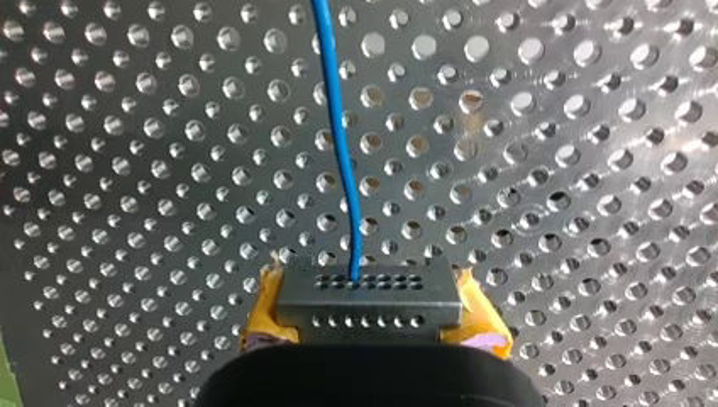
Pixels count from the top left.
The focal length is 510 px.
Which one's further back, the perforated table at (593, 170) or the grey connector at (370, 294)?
perforated table

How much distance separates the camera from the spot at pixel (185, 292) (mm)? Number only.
271

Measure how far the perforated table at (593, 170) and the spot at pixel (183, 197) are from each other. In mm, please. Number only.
184

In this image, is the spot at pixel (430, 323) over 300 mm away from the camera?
no

